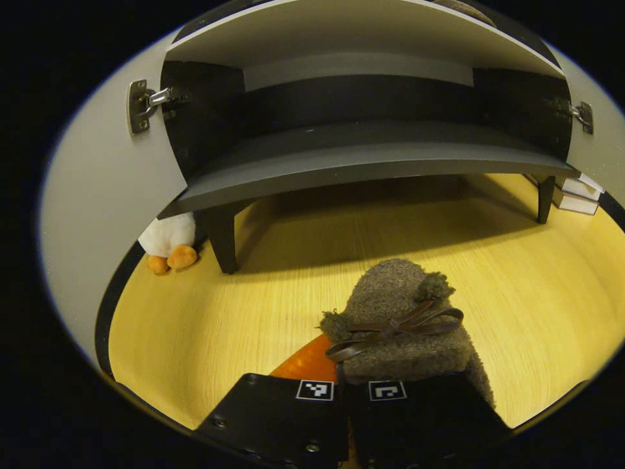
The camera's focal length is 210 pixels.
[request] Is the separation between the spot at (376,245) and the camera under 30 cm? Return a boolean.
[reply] true
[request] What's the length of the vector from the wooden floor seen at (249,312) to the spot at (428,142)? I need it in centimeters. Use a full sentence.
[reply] Between the wooden floor seen at (249,312) and the spot at (428,142), the distance is 26.4 cm.
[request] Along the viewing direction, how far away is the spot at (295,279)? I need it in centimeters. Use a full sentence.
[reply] The distance from the camera to the spot at (295,279) is 22.2 cm.
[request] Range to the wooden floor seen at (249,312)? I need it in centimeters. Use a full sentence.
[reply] The wooden floor seen at (249,312) has a depth from the camera of 19.8 cm.
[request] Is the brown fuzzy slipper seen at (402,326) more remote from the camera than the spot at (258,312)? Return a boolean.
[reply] false
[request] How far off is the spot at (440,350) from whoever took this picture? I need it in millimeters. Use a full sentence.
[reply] The spot at (440,350) appears at a camera distance of 74 mm.
